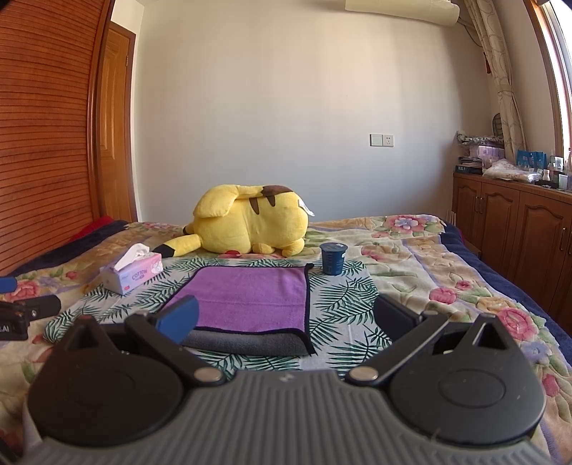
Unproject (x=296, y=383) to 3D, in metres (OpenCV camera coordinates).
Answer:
(0.002, 0.034, 0.053)

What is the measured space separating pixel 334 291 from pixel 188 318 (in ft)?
1.563

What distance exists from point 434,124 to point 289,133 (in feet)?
3.536

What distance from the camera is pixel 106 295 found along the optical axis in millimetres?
512

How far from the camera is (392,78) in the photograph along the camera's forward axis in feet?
5.064

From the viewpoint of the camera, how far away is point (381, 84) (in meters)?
1.568

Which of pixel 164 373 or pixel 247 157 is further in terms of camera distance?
pixel 247 157

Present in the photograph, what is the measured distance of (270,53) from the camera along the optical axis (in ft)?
5.174

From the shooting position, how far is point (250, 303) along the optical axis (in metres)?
0.511

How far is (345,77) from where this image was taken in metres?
1.583

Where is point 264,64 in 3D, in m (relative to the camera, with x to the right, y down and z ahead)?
(-0.168, -1.217, 1.604)

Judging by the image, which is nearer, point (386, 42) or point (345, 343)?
point (345, 343)

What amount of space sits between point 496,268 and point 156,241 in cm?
171.8

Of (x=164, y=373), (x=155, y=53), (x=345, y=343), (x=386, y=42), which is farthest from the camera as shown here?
(x=155, y=53)

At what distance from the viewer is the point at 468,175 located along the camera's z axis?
1466 millimetres

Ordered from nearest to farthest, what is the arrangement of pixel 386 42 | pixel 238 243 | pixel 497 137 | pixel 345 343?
pixel 345 343
pixel 238 243
pixel 497 137
pixel 386 42

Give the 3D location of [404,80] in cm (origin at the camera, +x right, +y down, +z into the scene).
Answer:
(84.5, -111.3, 153.5)

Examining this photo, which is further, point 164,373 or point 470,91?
point 470,91

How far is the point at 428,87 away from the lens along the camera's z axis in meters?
1.522

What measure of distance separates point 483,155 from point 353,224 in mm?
1150

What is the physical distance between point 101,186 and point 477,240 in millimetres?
2103

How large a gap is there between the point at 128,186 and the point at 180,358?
7.281 ft

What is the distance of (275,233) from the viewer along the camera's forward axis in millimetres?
837
